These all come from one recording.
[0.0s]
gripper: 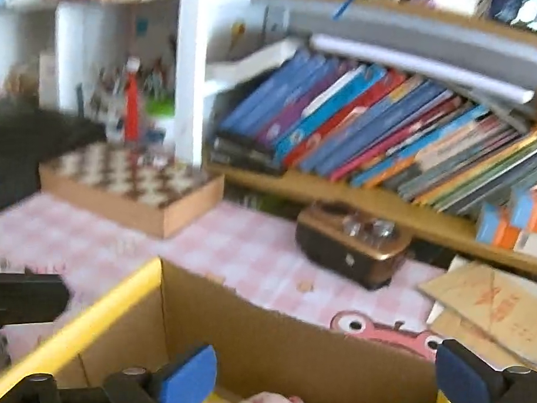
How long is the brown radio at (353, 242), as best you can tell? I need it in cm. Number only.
13.9
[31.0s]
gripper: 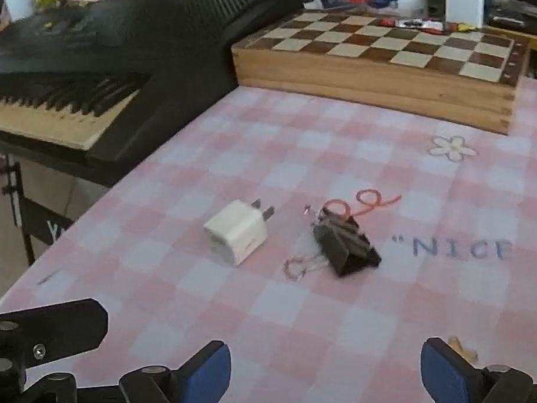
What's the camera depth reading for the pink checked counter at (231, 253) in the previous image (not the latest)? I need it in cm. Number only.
54.7
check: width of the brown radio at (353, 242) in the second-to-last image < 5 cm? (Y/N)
N.
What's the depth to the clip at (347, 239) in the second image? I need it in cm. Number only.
25.3
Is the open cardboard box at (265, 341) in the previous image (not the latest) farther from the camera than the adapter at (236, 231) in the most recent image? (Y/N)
Y.
